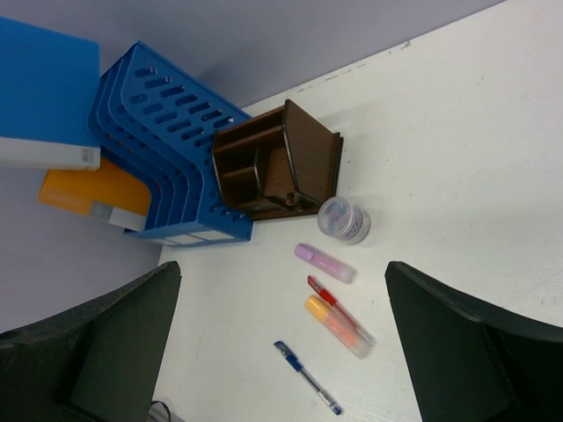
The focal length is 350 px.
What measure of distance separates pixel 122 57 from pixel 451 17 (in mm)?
532

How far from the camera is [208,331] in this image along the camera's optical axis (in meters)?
0.682

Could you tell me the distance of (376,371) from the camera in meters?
0.435

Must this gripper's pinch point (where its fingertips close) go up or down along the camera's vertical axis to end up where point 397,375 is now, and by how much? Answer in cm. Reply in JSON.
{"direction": "down", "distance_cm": 17.4}

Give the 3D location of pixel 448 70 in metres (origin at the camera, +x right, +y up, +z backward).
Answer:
(0.237, 0.208, -0.501)

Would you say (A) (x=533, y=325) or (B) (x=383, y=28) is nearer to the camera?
(A) (x=533, y=325)

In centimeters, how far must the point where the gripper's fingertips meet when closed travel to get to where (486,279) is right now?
33.1

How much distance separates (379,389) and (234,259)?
0.373 meters

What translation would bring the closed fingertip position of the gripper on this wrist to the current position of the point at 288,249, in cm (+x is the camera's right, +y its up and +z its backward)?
(0.7, -3.9, -45.6)

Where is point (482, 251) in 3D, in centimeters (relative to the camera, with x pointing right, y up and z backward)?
(22.6, -4.4, -39.5)

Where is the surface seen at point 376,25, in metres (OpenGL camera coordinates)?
(0.146, 0.303, -0.555)

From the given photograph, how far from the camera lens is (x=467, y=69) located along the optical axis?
48.0 cm

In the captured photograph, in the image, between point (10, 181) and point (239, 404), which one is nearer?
point (239, 404)

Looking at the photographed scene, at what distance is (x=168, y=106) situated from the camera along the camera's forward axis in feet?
1.913

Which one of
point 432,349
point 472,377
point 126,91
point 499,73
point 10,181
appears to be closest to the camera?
point 472,377

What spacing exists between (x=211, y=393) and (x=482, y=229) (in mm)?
527

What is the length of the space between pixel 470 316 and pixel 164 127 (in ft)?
1.883

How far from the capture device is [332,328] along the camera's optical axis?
48.0 centimetres

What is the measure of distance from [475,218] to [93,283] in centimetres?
81.7

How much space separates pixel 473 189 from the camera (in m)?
0.424

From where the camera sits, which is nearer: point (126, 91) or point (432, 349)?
point (432, 349)

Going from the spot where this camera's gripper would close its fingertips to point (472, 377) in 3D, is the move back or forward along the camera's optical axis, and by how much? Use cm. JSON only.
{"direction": "back", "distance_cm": 6.7}

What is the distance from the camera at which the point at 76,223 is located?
2.619 ft

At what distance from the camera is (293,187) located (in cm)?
51.7

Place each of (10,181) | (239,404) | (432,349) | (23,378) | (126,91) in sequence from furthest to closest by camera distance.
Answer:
1. (10,181)
2. (239,404)
3. (126,91)
4. (432,349)
5. (23,378)

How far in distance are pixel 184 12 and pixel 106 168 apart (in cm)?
33.5

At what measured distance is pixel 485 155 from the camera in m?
0.428
